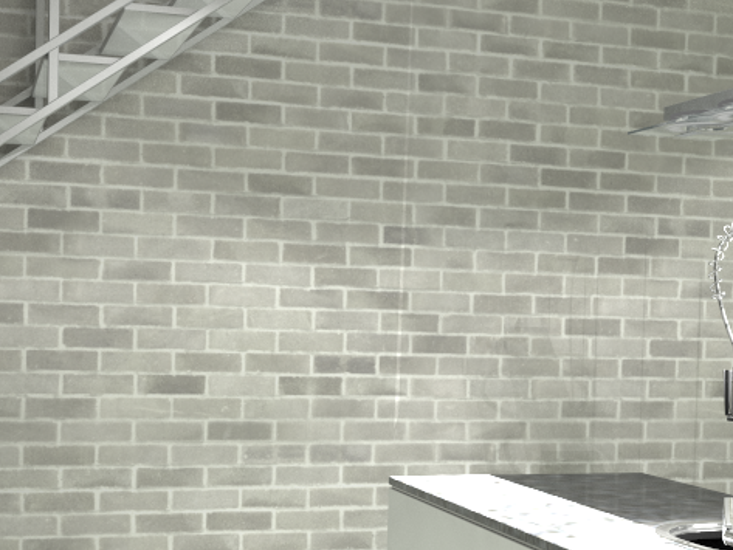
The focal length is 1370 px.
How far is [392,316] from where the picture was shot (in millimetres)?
5508

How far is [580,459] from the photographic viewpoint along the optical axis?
5.72 m

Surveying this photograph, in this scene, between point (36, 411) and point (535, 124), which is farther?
point (535, 124)

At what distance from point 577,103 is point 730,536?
308cm

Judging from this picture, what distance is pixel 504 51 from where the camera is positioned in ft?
18.6

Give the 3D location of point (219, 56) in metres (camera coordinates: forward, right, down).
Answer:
(5.34, -0.56, -0.83)

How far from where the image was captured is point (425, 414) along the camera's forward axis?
5536mm

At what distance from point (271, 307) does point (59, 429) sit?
3.03ft

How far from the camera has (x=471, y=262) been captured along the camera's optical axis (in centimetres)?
560

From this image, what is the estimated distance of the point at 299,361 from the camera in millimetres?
5397

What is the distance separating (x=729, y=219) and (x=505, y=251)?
105 cm

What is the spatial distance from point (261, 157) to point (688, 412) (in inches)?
84.3

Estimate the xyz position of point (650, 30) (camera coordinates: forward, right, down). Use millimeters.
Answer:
(5849, 1201, -1032)

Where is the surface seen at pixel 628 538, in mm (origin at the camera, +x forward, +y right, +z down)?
(3183, 617, 620)

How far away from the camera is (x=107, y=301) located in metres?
5.20

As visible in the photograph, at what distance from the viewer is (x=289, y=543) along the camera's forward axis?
537cm

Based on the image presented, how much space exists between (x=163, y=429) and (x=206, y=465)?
0.71 ft

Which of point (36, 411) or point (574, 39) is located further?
point (574, 39)

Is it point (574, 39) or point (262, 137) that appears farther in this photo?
point (574, 39)

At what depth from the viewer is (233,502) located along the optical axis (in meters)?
5.31

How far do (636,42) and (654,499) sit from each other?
2.55 metres
